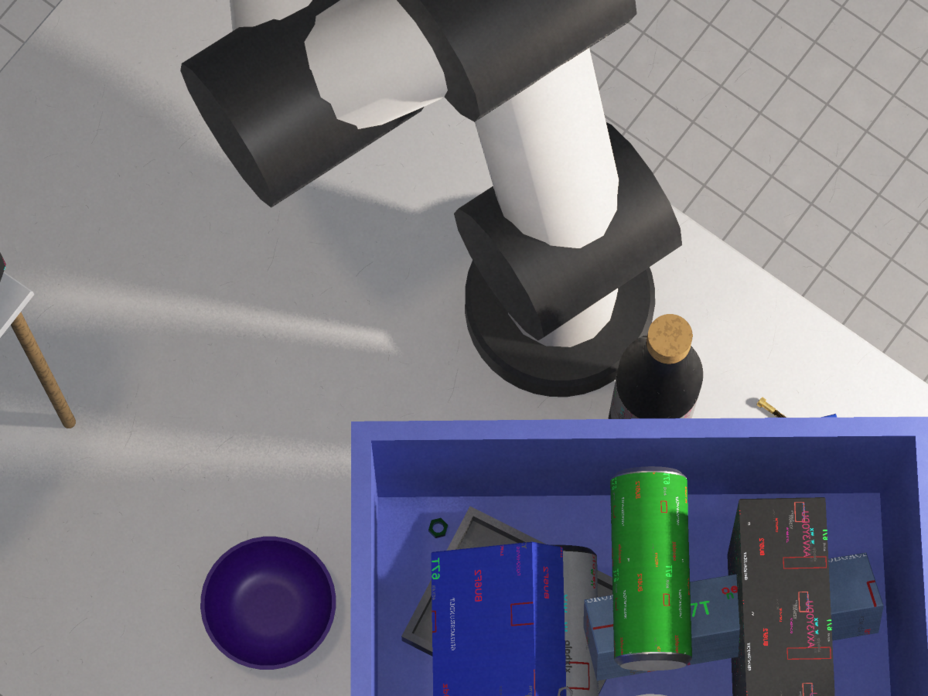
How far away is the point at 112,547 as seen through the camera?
2.06 meters

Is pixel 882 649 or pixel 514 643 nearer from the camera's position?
pixel 514 643

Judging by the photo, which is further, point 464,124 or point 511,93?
point 464,124

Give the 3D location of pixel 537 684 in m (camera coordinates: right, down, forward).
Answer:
(0.050, 0.230, 1.899)

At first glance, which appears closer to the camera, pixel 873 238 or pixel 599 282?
pixel 599 282

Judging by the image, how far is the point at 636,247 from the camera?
190.1 cm

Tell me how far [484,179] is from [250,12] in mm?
407

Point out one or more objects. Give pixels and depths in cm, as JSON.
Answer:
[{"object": "can", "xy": [650, 569], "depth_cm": 188.8}, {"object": "nut", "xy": [435, 523], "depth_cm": 205.4}]

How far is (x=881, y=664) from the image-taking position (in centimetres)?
203.0

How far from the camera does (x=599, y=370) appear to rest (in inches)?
81.11

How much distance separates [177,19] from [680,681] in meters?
0.65

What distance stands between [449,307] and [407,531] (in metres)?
0.18

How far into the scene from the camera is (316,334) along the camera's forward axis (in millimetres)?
2104

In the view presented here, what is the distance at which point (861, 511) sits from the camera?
2063mm

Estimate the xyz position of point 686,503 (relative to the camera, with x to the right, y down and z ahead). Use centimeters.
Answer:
(15.3, 10.7, 191.9)

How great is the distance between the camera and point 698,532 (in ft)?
6.75

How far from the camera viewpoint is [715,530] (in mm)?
2058

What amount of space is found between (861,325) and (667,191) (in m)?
0.25
